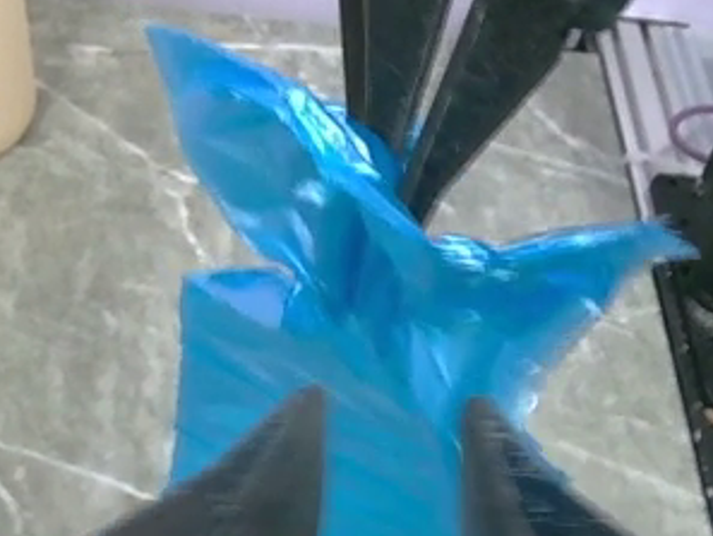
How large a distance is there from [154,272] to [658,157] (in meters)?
0.389

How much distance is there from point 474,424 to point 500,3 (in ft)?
0.229

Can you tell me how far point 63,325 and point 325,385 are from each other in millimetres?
417

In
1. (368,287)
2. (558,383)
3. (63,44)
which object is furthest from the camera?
(63,44)

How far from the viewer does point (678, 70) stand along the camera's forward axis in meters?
0.784

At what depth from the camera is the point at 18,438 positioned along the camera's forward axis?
518 mm

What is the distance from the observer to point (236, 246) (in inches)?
24.25

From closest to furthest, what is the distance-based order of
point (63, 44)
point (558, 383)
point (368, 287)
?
point (368, 287) < point (558, 383) < point (63, 44)

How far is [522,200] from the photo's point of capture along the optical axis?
2.210ft

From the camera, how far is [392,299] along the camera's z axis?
166 mm

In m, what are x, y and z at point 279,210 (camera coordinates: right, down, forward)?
(-0.013, -0.010, 0.162)

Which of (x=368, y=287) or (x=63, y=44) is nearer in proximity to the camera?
(x=368, y=287)

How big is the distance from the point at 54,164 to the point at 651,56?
491mm

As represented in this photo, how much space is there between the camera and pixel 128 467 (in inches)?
20.27

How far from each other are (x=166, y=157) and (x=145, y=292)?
11.4cm

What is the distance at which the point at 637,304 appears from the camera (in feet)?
2.061

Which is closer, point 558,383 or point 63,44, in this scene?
point 558,383

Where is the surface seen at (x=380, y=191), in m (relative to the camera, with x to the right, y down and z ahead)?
(0.004, -0.013, 0.160)

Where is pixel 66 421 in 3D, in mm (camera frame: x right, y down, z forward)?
(-159, 85, 527)

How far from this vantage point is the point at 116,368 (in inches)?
21.69

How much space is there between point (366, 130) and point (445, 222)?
491 mm

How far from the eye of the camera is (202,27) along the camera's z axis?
2.450 ft
